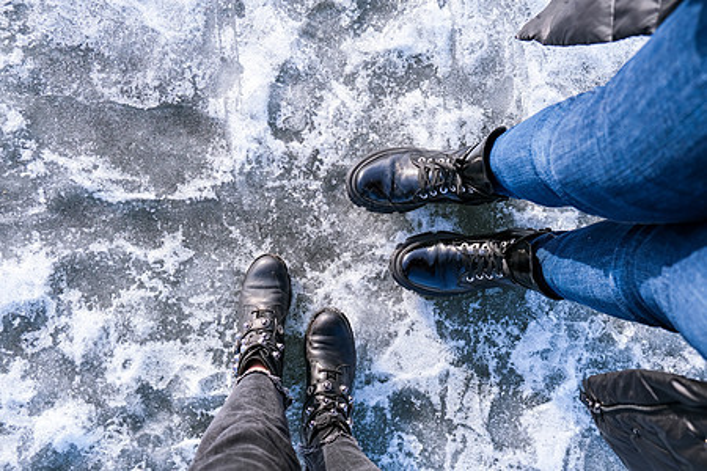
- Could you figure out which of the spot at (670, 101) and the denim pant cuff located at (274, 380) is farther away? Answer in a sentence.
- The denim pant cuff located at (274, 380) is the farther one.
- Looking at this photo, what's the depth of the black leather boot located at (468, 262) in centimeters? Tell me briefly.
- Somewhere near 91 centimetres.
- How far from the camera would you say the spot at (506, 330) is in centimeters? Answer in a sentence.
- That's 101 centimetres.
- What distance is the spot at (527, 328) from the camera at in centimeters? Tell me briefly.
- 101 centimetres, roughly.
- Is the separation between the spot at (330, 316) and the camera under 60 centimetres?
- no
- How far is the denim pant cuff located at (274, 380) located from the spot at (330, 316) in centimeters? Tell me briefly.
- About 15 centimetres.
